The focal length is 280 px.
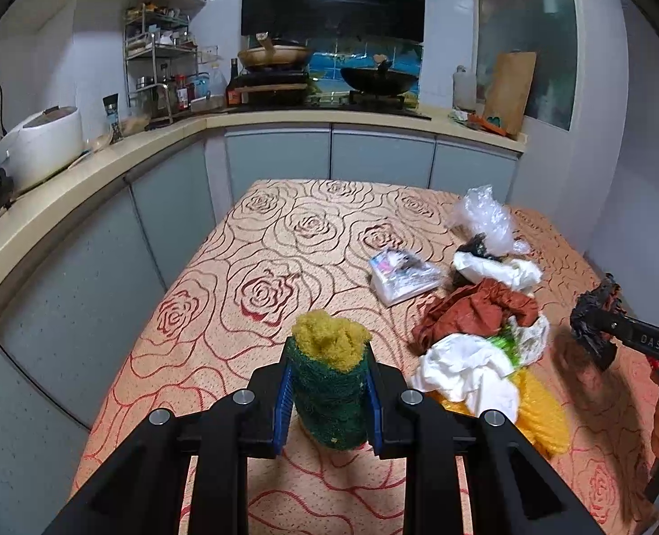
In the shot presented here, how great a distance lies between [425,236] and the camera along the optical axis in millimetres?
375

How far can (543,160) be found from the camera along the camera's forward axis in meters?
0.710

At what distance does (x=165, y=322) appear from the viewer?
234mm

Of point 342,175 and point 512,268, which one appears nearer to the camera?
point 512,268

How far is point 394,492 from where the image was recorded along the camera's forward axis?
0.128 metres

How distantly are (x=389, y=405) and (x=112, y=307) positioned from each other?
0.575 metres

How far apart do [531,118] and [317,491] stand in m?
1.200

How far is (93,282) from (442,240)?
1.956 feet

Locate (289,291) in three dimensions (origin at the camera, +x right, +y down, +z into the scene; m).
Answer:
(-0.041, 0.024, 0.278)

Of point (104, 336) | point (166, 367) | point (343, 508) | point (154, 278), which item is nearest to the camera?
point (343, 508)

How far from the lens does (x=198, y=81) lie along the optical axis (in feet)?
3.228

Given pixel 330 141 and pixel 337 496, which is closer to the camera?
pixel 337 496

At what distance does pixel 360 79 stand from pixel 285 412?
1.108 m

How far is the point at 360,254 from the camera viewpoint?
33.2 centimetres

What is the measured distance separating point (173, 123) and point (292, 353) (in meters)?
1.043

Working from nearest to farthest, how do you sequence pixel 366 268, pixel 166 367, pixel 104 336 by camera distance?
1. pixel 166 367
2. pixel 366 268
3. pixel 104 336

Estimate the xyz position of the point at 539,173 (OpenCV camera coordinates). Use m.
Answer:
(0.757, -0.347, 0.745)

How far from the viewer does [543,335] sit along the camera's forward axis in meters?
0.193

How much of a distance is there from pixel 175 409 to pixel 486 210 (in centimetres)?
41.1

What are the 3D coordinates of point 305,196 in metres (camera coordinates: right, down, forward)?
(-0.041, -0.125, 0.470)

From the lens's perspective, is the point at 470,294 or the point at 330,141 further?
the point at 330,141

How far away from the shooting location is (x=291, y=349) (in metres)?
0.096

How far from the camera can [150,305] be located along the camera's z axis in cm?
56.9
